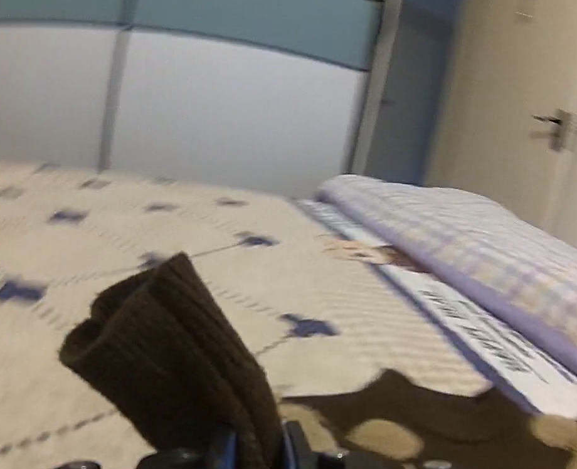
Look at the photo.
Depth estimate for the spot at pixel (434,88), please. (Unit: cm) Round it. 368
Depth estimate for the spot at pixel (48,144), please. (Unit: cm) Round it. 146
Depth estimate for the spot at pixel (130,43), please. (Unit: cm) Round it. 145
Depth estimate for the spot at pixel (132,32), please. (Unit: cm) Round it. 144
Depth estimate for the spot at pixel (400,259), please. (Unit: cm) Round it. 86
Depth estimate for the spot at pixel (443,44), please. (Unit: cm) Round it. 359
